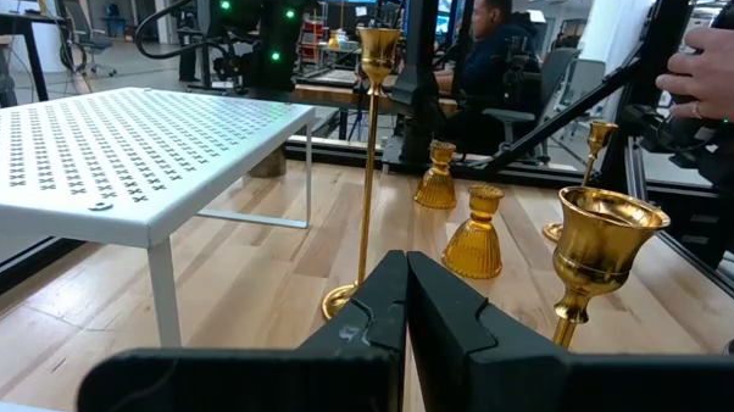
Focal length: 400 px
Input: In three-dimensional space, how far apart are the spot at (729, 46) and the spot at (295, 341) in centimeters?
Output: 44.2 cm.
Input: In three-dimensional space, how far apart are the spot at (284, 262) and the spot at (288, 196) in centimeters?
Output: 19.3 cm.
Input: In three-dimensional space, how far apart are the spot at (656, 237) and the spot at (106, 299) in centimeters?
Output: 72.7 cm.
Input: Distance of the spot at (729, 46) from the lens in centimeters?
Output: 32.2 cm.
Input: I want the one farther from the camera, the spot at (106, 299) or the spot at (284, 262).
Output: The spot at (284, 262).
Input: What is the range offset of the spot at (295, 341) behind the spot at (396, 293) in centimeters?
Output: 26.6 cm.
